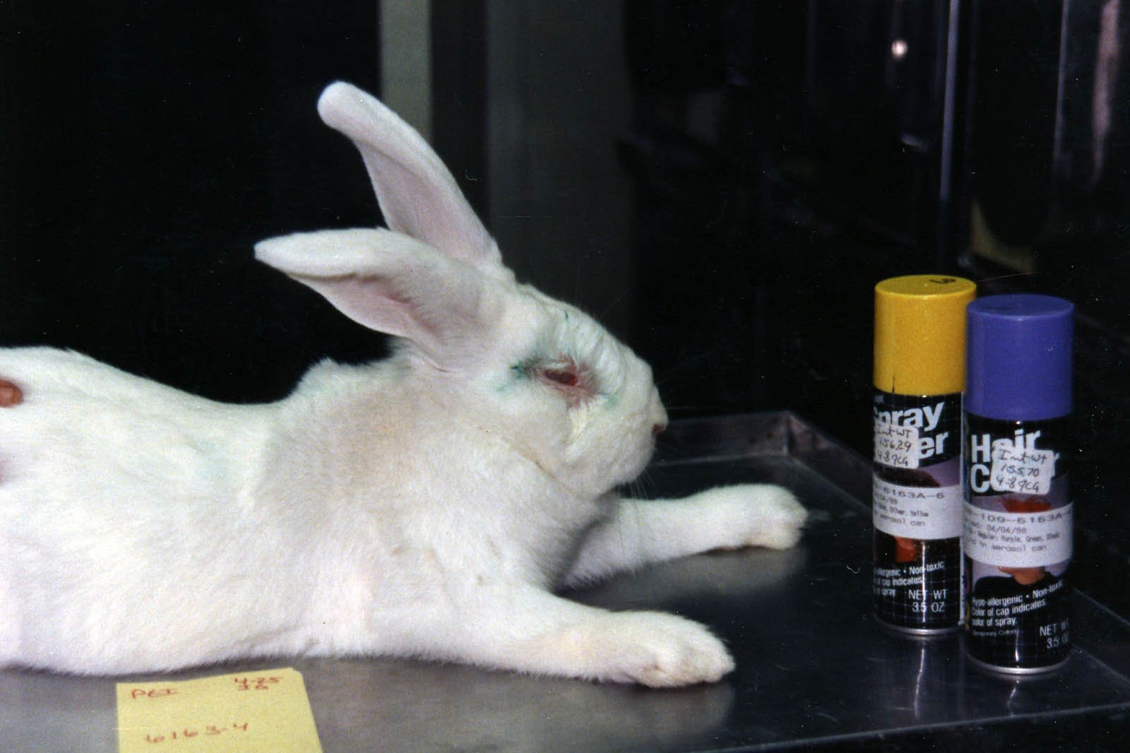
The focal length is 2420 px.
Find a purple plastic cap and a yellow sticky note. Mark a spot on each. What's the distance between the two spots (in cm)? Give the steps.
Purple plastic cap: at (1020, 357), depth ~ 87.7 cm
Yellow sticky note: at (217, 715), depth ~ 90.1 cm
Gap across the image ~ 32.3 cm
Depth gap = 90.1 - 87.7 = 2.4 cm
Distance = sqrt(gap across the image**2 + depth gap**2) = sqrt(32.3**2 + 2.4**2) = 32.4 cm
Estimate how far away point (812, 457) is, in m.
1.172
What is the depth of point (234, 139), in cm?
108.6
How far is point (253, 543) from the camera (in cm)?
93.6
